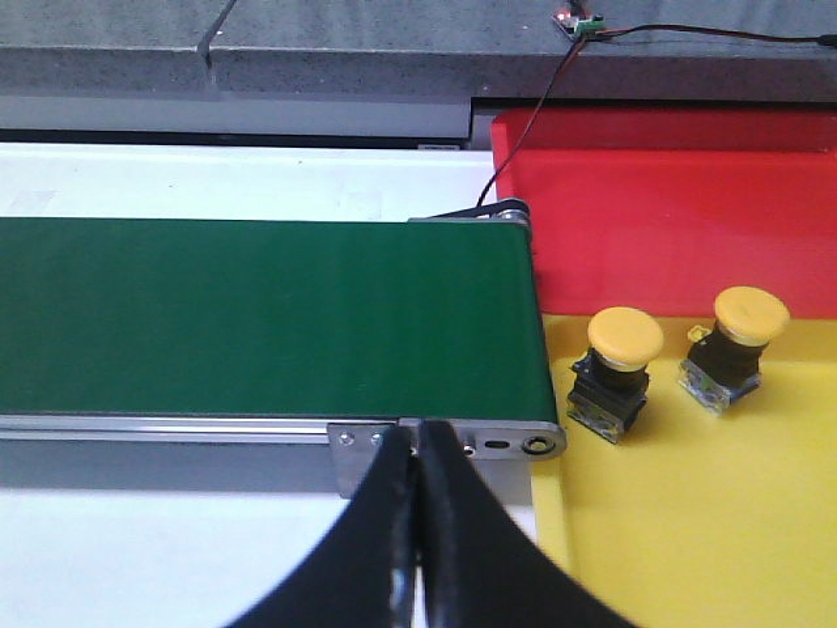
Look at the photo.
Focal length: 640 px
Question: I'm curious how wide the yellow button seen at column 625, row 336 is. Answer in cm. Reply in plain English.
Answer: I'd put it at 3.6 cm.

